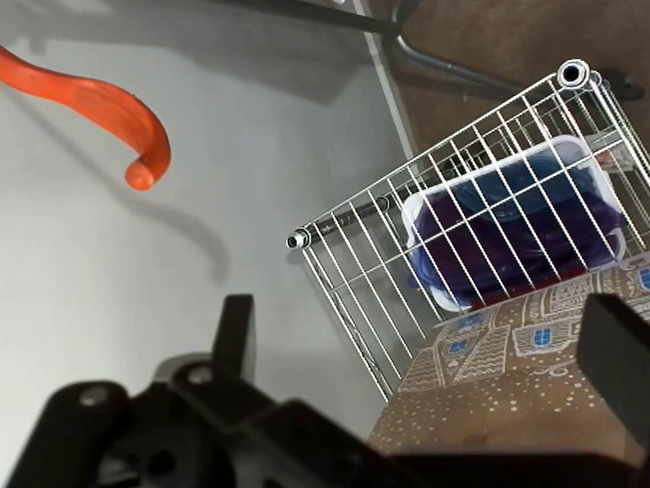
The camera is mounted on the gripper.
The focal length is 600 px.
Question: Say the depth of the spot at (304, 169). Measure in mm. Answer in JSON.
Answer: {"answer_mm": 1122}

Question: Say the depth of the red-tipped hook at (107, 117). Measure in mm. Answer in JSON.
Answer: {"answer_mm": 323}

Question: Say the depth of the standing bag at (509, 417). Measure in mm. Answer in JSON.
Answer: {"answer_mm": 476}

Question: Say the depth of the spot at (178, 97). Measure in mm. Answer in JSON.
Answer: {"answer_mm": 871}

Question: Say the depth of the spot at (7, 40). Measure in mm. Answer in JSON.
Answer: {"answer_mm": 652}

